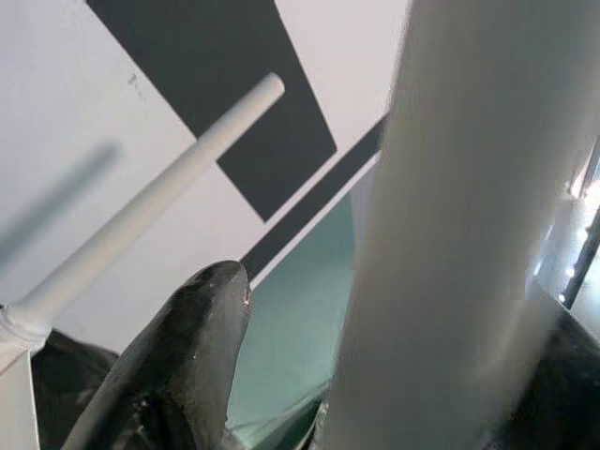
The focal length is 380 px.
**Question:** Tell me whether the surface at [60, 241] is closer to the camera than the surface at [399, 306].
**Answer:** No

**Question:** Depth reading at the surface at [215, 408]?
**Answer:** 7.4 cm

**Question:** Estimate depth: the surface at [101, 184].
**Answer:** 46.0 cm

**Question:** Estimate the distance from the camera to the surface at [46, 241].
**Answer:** 44.6 cm

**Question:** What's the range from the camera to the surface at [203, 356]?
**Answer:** 6.7 cm

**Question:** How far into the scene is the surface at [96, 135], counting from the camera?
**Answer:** 42.8 cm

